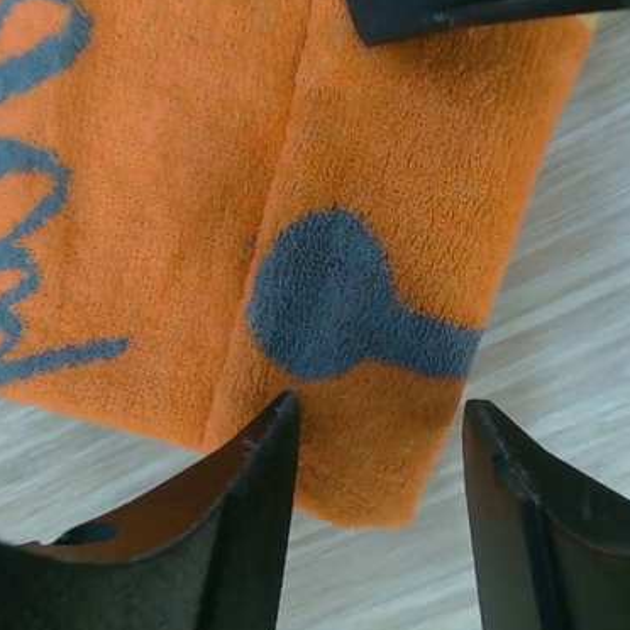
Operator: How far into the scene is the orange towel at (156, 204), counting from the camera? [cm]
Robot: 15.6 centimeters.
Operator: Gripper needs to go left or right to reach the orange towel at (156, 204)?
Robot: Left.
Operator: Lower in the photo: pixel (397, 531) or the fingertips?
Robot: Pixel (397, 531).
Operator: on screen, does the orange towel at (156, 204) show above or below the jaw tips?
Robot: Above.
